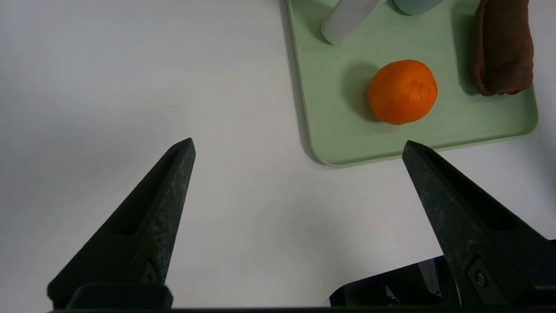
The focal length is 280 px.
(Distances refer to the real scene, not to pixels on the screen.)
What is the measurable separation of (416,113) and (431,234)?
0.568 ft

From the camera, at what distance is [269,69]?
1.096 ft

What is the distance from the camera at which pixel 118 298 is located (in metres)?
0.058

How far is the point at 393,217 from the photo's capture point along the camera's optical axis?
35.8 centimetres

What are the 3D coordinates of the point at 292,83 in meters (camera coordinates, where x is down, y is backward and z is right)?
(-0.090, -0.340, 0.018)

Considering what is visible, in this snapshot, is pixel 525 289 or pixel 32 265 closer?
pixel 525 289

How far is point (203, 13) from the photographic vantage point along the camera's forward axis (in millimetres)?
320

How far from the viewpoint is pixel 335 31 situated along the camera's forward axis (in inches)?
12.95

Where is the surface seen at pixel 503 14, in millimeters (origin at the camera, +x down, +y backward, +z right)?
(-190, -365, 297)

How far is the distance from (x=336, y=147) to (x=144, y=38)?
0.250 meters

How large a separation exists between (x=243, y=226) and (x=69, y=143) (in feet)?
0.636

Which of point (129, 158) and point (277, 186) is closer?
point (129, 158)

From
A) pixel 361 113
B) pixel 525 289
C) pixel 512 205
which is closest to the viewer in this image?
pixel 525 289

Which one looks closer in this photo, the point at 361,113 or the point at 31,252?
the point at 31,252

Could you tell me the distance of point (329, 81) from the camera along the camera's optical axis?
0.351 meters

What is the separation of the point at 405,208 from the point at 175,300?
295 mm

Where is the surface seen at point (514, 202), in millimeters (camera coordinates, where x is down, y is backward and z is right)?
(65, -413, 353)

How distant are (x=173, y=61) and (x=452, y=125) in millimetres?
377

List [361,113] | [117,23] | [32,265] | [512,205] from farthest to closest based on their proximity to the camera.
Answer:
[512,205] > [361,113] > [117,23] > [32,265]

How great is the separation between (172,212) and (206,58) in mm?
261

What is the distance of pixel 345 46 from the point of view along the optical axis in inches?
14.22

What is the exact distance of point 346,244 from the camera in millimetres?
339

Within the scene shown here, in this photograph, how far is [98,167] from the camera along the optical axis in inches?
11.01
